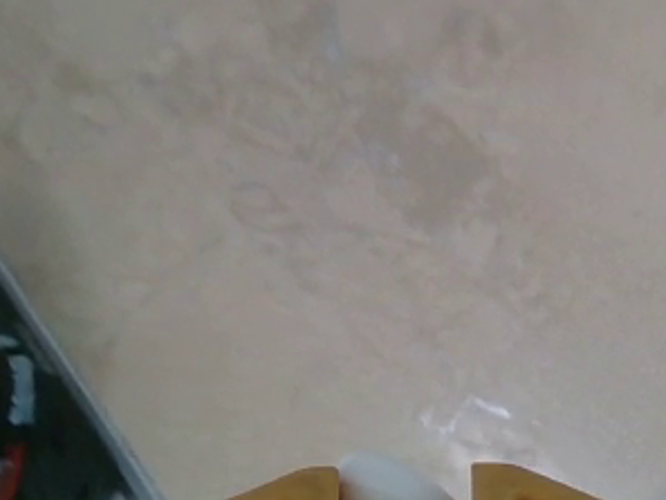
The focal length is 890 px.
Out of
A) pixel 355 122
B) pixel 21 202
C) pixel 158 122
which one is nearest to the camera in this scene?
pixel 355 122

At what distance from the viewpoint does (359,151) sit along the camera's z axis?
0.368m

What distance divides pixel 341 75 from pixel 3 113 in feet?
0.916

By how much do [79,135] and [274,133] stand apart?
0.155 metres

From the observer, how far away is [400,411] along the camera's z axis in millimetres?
338

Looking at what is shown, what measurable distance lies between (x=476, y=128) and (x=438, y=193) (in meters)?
0.029

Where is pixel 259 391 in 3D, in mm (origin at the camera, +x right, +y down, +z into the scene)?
(-31, 60, 389)

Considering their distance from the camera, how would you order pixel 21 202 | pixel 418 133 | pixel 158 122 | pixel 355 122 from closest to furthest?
pixel 418 133
pixel 355 122
pixel 158 122
pixel 21 202

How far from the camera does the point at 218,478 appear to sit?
15.64 inches

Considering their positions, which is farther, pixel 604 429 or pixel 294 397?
pixel 294 397

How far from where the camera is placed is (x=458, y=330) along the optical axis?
0.326 meters

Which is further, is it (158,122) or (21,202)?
(21,202)

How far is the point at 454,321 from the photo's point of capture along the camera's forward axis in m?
0.328

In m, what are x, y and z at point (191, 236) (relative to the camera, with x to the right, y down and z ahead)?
(-0.067, -0.007, 0.430)

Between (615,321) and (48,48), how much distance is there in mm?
394

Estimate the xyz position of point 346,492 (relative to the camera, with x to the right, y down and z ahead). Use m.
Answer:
(0.002, 0.024, 0.089)

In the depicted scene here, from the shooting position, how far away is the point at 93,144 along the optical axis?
0.496 metres

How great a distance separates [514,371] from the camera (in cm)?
30.8

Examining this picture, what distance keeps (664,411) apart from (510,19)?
0.153 metres

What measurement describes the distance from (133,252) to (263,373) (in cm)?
11.3

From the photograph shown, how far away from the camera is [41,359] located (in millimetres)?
489

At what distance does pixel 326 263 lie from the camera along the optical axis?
0.372 meters
